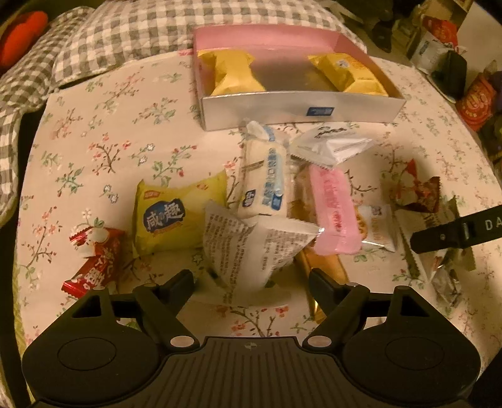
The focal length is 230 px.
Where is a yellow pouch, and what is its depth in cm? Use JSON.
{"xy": [176, 217], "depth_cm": 16.3}
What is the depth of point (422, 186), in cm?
18.7
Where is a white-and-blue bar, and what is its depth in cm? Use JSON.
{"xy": [265, 176], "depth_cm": 18.8}
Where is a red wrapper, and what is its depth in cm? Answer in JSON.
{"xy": [94, 260], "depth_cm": 13.9}
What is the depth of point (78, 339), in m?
0.049
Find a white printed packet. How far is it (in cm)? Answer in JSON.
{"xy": [251, 248], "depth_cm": 14.2}
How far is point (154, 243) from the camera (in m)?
0.163
